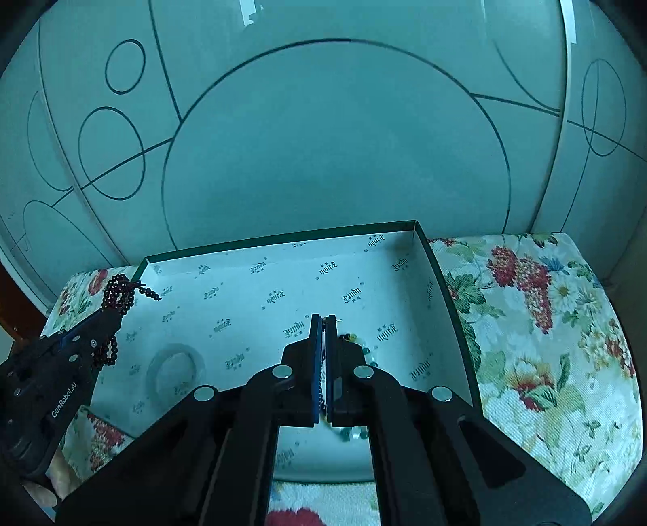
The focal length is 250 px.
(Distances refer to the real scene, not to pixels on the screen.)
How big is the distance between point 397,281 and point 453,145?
16.3 centimetres

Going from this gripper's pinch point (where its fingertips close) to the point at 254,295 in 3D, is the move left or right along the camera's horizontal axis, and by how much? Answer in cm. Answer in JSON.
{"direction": "left", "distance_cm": 7.1}

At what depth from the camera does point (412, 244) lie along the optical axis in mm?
243

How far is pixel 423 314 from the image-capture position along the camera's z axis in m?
0.198

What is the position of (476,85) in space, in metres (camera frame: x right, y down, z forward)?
(0.158, -0.181, 0.172)

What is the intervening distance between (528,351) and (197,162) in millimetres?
391

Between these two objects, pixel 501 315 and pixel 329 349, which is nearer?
pixel 329 349

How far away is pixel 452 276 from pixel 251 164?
0.243 meters

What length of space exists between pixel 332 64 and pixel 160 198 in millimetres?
272

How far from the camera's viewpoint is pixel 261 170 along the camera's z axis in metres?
0.258

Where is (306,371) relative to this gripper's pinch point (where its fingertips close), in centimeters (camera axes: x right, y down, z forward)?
(-0.7, 0.2, -4.7)

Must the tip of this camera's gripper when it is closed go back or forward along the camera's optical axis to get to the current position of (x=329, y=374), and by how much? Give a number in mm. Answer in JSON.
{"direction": "back", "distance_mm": 48}

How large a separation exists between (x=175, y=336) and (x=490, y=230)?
0.422 metres

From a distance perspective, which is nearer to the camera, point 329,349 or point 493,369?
point 329,349

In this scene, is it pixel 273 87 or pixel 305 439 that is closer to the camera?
pixel 305 439

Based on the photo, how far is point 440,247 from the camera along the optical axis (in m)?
0.255

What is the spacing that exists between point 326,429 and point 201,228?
0.961 feet

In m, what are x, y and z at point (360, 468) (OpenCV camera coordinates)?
(0.025, 0.137, 0.121)

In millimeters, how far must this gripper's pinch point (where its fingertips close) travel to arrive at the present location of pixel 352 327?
78

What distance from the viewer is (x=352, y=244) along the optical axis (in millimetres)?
251

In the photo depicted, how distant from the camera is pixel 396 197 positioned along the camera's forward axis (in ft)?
0.908

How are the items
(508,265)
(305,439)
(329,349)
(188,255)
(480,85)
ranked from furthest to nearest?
(188,255), (508,265), (480,85), (305,439), (329,349)

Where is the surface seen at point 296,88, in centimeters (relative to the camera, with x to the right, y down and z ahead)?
(-2.6, -16.4, 19.5)

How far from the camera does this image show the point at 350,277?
0.239 meters

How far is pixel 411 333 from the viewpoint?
0.620ft

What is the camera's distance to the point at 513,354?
155 mm

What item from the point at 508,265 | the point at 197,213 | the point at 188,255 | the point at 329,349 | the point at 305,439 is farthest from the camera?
the point at 197,213
